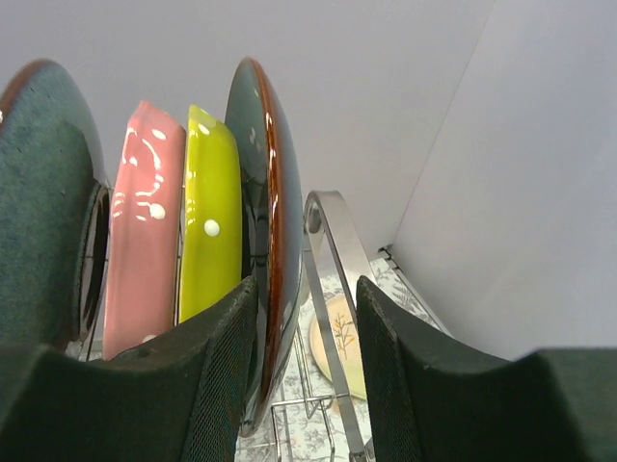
Q: If air were blown at the lime green plate at [207, 213] from the outside inward toward the photo's middle, which way would the lime green plate at [207, 213] be pushed, right or left?
A: Right.
Q: A card covers exactly one half of the image, left or right. Which half must it be if the lime green plate at [207, 213] is showing?
A: Right.
Q: Which half of the photo should I crop off to keep the part of the pink plate at [146, 213], right or left?
A: Right.
